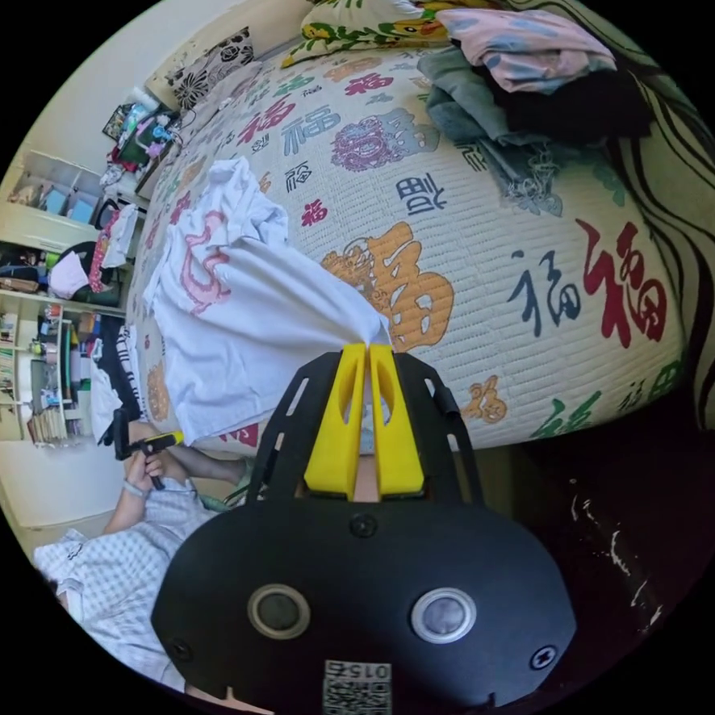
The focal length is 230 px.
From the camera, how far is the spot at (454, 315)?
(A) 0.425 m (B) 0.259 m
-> B
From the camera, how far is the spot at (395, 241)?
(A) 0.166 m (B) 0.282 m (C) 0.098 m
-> B
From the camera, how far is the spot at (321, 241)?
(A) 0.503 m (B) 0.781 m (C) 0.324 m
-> C
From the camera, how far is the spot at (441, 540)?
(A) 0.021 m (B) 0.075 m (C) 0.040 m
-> C
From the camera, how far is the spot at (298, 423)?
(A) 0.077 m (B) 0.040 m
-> A
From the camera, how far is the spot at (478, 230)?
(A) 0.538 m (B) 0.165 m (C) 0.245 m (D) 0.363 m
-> C
